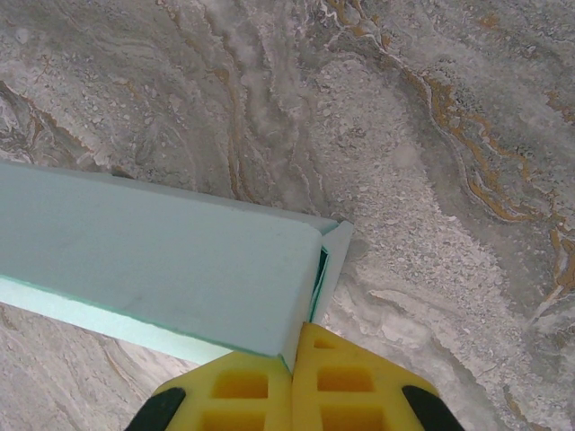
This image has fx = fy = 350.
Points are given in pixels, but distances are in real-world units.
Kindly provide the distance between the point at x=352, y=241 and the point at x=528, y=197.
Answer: 8.8 cm
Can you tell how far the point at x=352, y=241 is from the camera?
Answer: 19.0 cm
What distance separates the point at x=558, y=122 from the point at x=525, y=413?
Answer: 14.4 cm
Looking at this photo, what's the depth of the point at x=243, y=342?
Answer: 7.2 cm
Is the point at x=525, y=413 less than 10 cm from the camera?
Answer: no
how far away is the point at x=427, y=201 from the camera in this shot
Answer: 18.1 cm
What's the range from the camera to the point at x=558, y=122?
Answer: 16.5 cm
